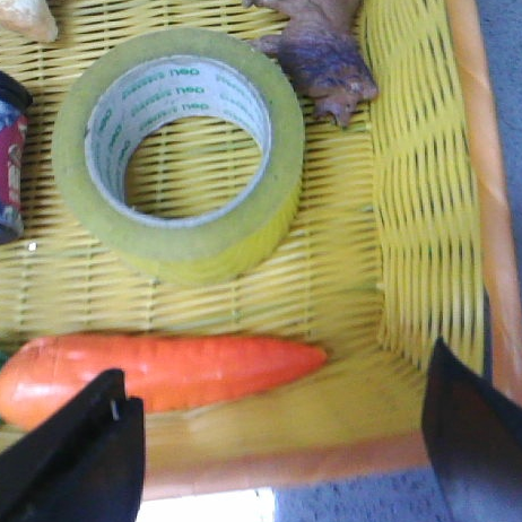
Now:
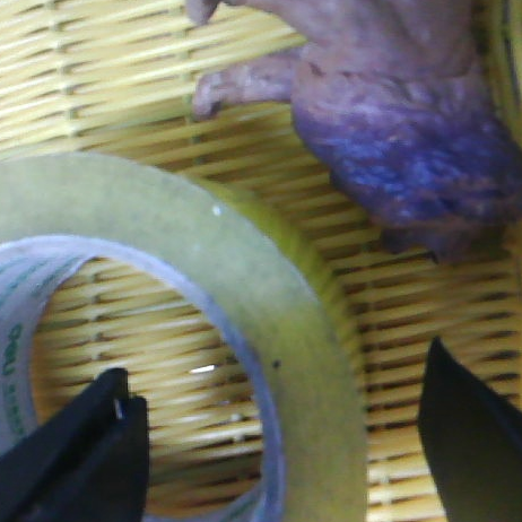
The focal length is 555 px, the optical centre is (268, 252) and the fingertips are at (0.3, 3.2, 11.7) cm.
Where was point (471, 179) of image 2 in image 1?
[348, 66]
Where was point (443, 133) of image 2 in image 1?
[338, 50]
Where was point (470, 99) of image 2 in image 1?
[348, 41]
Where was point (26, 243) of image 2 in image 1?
[173, 57]
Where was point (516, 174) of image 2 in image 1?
[366, 74]
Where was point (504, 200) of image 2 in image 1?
[361, 82]
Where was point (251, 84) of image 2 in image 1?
[260, 44]
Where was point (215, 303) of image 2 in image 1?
[249, 80]
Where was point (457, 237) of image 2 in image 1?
[344, 107]
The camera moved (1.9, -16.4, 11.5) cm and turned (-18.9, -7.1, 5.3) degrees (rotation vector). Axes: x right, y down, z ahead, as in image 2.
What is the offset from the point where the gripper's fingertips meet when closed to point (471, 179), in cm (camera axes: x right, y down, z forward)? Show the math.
Match in image 1: (348, 66)
Lens distortion: small
Corrected for the turn = (348, 66) rotated by (18.9, 7.1, -5.3) degrees = (412, -195)
Disparity in y = -195 - 179 = -374 px
Pixels from centre = -195 - 252 = -447 px
Depth = (focal length · move down - pixels from centre · move ahead) / disparity = (555 · (-16.4) - (-447) · 11.5) / (-374) = (-9102 - (-5140.5)) / (-374) = -3961.5 / (-374) = 10.6 cm
Right of the camera = (x - centre x) · depth / focal length = (471 - 268) · 10.6 / 555 = 3.9 cm
Down from the camera = (y - centre y) · depth / focal length = (179 - 252) · 10.6 / 555 = -1.4 cm
From the fingertips = (right, down, depth) - fingertips = (3.9, -1.4, 10.6) - (0.3, 3.2, 11.7) = (3.6, -4.6, -1.1) cm
Is that point where the fingertips would close? no
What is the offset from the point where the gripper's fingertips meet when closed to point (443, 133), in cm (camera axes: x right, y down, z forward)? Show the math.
Match in image 1: (338, 50)
Lens distortion: small
Corrected for the turn = (338, 50) rotated by (18.9, 7.1, -5.3) degrees = (399, -216)
Disparity in y = -216 - 133 = -349 px
Pixels from centre = -216 - 252 = -468 px
Depth = (focal length · move down - pixels from centre · move ahead) / disparity = (555 · (-16.4) - (-468) · 11.5) / (-349) = (-9102 - (-5382)) / (-349) = -3720 / (-349) = 10.7 cm
Right of the camera = (x - centre x) · depth / focal length = (443 - 268) · 10.7 / 555 = 3.4 cm
Down from the camera = (y - centre y) · depth / focal length = (133 - 252) · 10.7 / 555 = -2.3 cm
From the fingertips = (right, down, depth) - fingertips = (3.4, -2.3, 10.7) - (0.3, 3.2, 11.7) = (3.1, -5.5, -1.0) cm
Is that point where the fingertips would close? no
